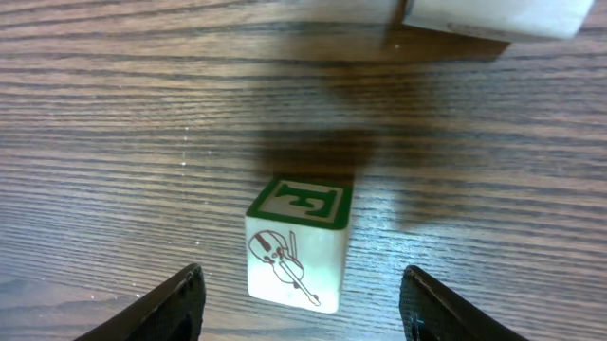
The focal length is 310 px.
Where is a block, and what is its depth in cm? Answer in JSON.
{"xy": [298, 213], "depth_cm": 9.0}
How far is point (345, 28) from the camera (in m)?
0.09
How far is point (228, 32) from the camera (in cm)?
10.0
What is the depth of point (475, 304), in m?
0.11
